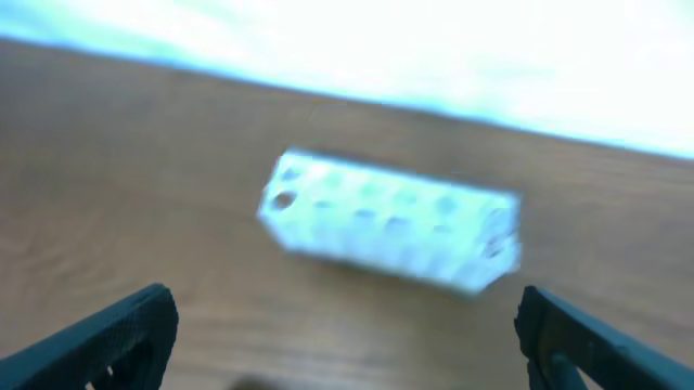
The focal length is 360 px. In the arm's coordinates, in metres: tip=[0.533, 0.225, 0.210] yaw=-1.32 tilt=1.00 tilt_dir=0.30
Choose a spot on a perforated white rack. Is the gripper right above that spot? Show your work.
Perforated white rack: at (420, 228)
Spot straight below the gripper: (366, 364)
Offset right in the picture: about 0.040 m
Offset up in the picture: about 0.082 m
Picture right, in the arm's axes = (cos(yaw), sin(yaw)) = (cos(-1.32), sin(-1.32)) = (0.248, -0.969)
Picture up, in the arm's axes = (-sin(yaw), cos(yaw)) = (0.969, 0.248)
Move = offset right * picture right + offset up * picture up = 0.040 * (0.248, -0.969) + 0.082 * (0.969, 0.248) = (0.089, -0.018) m
Goal = tip + move = (0.533, 0.225) + (0.089, -0.018) = (0.622, 0.207) m
Length of the move = sqrt(0.089^2 + (-0.018)^2) = 0.091 m
Lined up (within 0.02 m)? 0.091 >= 0.02, so no
